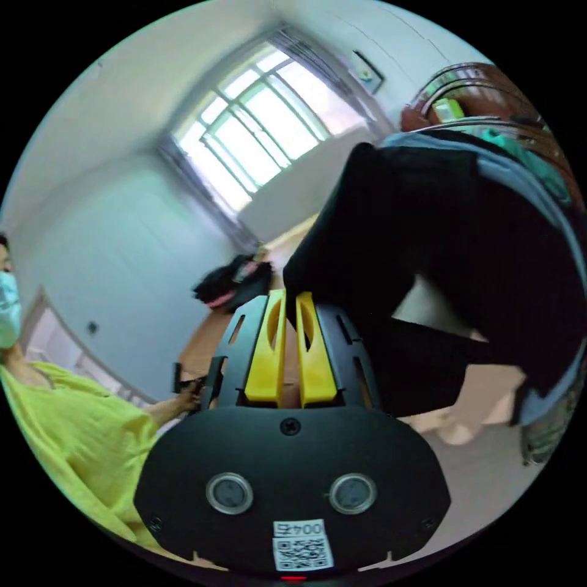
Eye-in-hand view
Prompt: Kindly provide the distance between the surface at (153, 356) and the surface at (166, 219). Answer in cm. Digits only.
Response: 172

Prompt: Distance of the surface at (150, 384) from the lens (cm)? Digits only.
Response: 126

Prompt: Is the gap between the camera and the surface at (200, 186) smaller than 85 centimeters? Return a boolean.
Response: False

